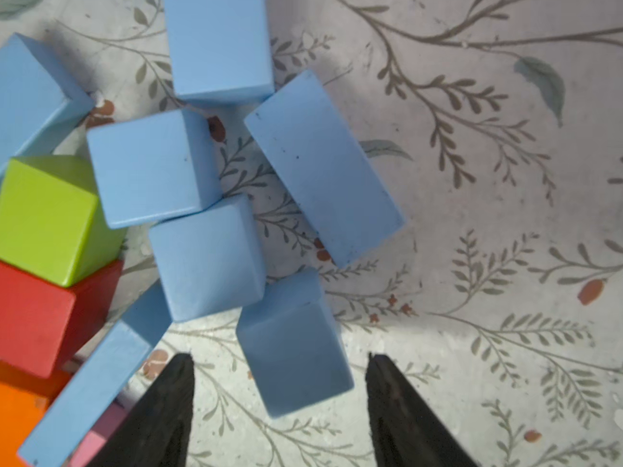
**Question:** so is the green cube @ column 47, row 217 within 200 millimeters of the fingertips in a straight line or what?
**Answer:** Yes

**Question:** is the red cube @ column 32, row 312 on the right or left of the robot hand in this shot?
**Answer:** Left

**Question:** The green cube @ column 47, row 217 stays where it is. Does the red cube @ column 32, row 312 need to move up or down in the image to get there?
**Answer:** Up

